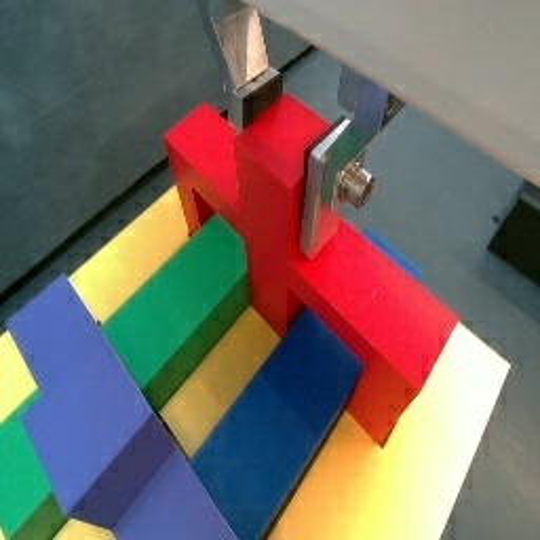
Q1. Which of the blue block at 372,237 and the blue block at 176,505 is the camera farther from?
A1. The blue block at 372,237

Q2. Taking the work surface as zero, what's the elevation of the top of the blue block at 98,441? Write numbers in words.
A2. Thirteen centimetres

